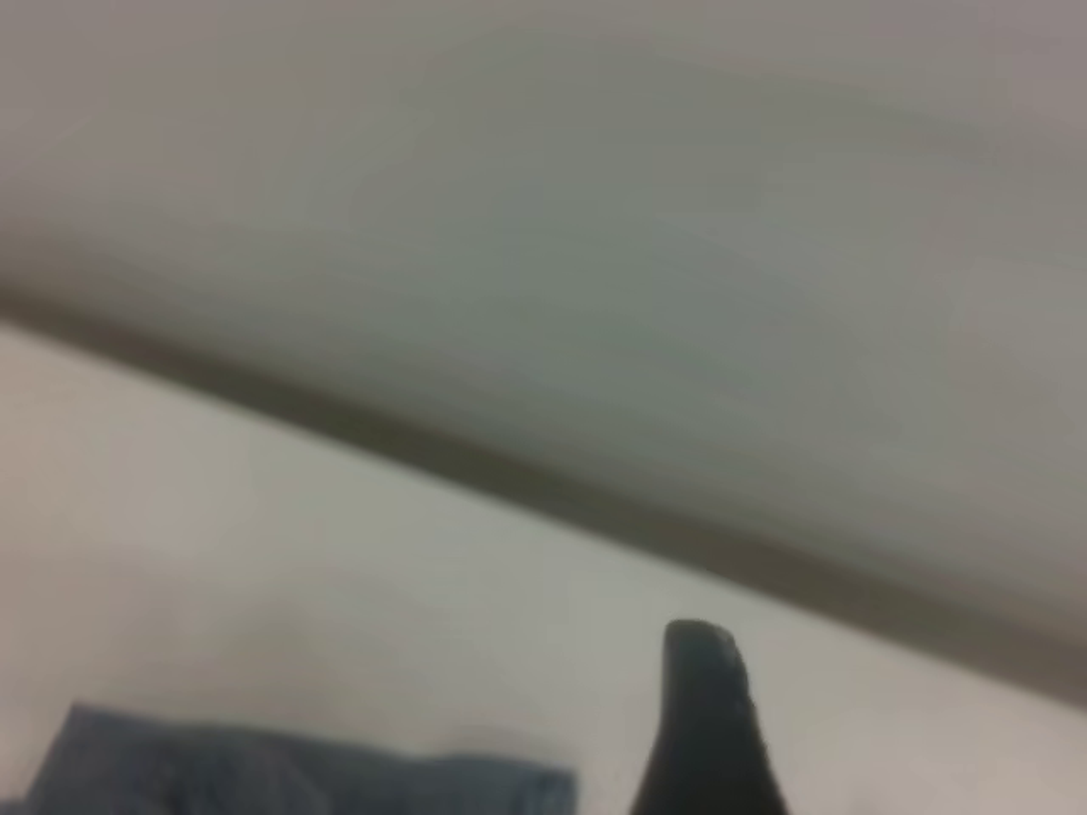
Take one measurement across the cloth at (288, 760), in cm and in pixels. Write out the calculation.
Real size ~ 23.1 cm
Opposite edges: (45, 760), (515, 760)
Size in pixels = 515 - 45 = 470 px
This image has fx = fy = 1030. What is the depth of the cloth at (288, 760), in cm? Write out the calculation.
Distance = focal length * real size / size in pixels = 1030 * 23.1 / 470 = 50.6 cm
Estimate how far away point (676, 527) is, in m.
0.614
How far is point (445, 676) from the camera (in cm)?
52.7
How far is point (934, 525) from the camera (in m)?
0.548
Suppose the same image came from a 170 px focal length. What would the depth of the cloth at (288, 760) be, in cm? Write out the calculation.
Distance = focal length * real size / size in pixels = 170 * 23.1 / 470 = 8.4 cm
